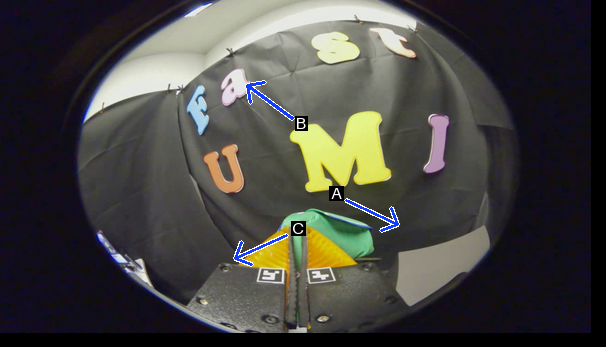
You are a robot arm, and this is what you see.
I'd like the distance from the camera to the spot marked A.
0.573m
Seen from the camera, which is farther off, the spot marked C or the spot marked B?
The spot marked C
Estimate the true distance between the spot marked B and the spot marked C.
1.282m
